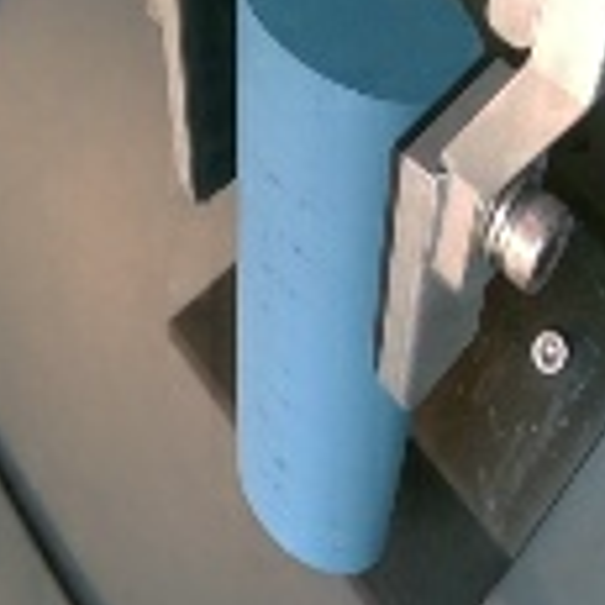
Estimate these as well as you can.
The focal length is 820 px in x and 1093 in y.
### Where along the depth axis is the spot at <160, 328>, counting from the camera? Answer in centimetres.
32.6 cm

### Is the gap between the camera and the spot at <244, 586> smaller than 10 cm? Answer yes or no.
no

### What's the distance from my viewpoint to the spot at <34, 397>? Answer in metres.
0.363 m

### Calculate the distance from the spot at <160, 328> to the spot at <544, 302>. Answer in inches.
6.0 in

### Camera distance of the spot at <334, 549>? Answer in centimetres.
17.4 cm

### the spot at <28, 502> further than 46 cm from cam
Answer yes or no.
no

